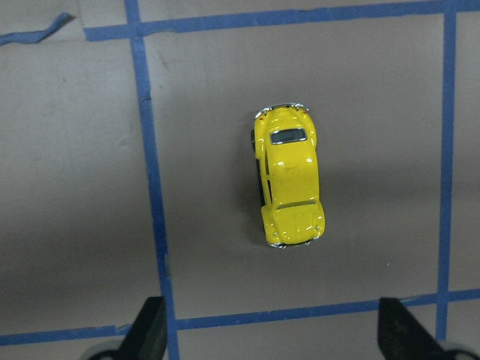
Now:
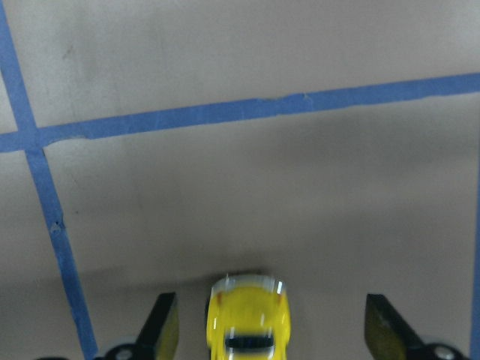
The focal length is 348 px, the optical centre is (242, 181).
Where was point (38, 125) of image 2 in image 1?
[142, 20]
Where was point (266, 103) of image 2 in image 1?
[301, 13]
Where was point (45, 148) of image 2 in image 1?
[144, 37]
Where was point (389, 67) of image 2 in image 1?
out of view
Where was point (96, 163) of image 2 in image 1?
[180, 50]
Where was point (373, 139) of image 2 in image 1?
[372, 43]
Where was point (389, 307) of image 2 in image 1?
on the gripper
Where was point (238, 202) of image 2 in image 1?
[278, 85]
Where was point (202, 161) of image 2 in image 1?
[254, 53]
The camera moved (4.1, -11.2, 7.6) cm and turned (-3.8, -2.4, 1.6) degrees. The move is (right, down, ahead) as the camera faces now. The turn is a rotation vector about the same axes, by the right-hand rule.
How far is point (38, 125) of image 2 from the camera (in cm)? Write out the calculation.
Match in image 1: (142, 20)
Lens distortion: small
Without the rotation = (142, 20) rotated by (3.8, 2.4, -1.6) degrees = (150, -4)
Shift in y = -4 − 125 = -129 px
Pixels from centre = -4 − 181 = -185 px
Depth = (focal length × move down − pixels from centre × move ahead) / shift = (348 × (-11.2) − (-185) × 7.6) / (-129) = (-3897.6 − (-1406)) / (-129) = -2491.6 / (-129) = 19.3 cm
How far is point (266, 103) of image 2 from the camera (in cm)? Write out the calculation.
Match in image 1: (301, 13)
Lens distortion: small
Without the rotation = (301, 13) rotated by (3.8, 2.4, -1.6) degrees = (313, -20)
Shift in y = -20 − 103 = -123 px
Pixels from centre = -20 − 181 = -201 px
Depth = (focal length × move down − pixels from centre × move ahead) / shift = (348 × (-11.2) − (-201) × 7.6) / (-123) = (-3897.6 − (-1527.6)) / (-123) = -2370 / (-123) = 19.3 cm
